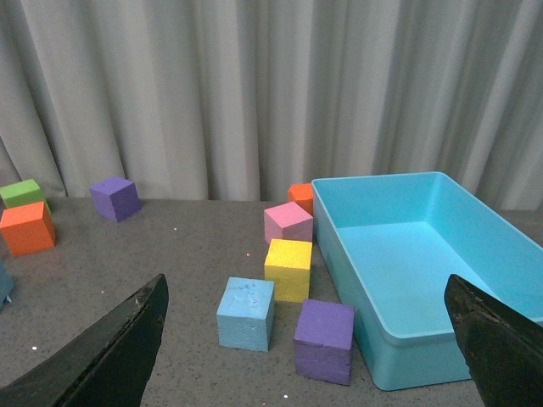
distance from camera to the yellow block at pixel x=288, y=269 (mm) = 432
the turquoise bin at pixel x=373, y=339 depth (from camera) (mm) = 341
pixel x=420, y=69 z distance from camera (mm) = 633
